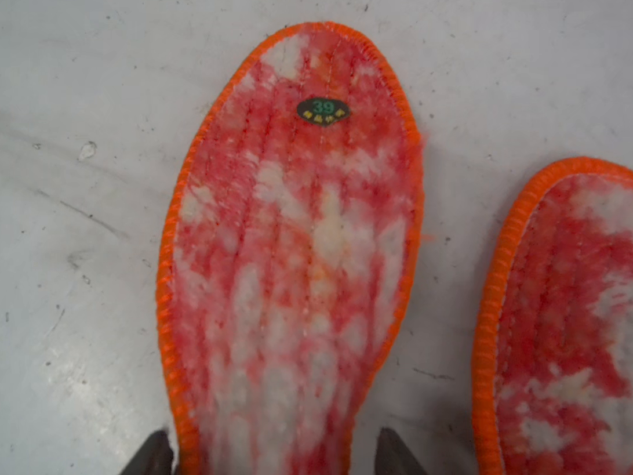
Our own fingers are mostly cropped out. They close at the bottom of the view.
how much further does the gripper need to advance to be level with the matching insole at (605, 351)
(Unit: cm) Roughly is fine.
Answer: ~3 cm
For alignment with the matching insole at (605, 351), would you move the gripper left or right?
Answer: Right
